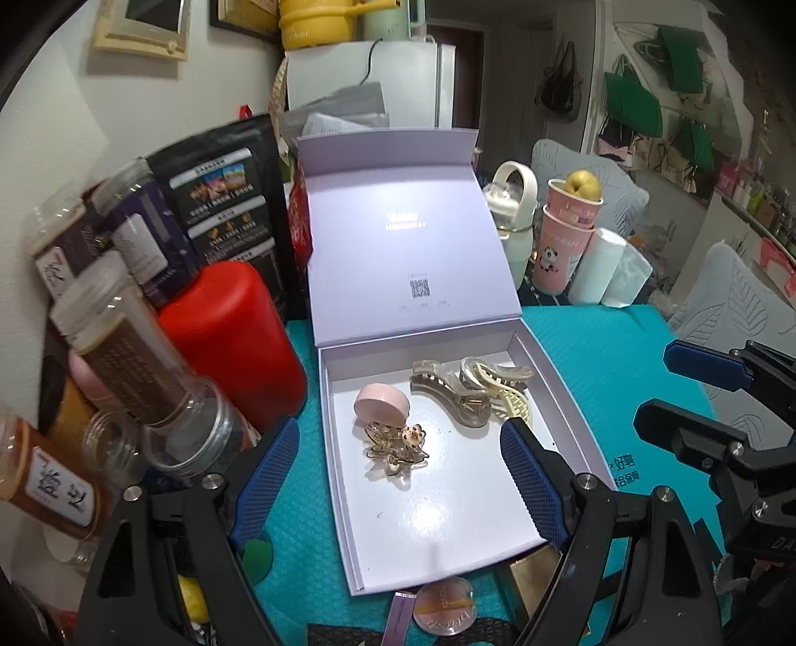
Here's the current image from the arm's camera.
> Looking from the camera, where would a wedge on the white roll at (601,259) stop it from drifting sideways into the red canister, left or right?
left
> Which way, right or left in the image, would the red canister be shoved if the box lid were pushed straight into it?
left
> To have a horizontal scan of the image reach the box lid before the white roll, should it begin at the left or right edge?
left
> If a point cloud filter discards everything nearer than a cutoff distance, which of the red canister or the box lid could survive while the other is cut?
the box lid
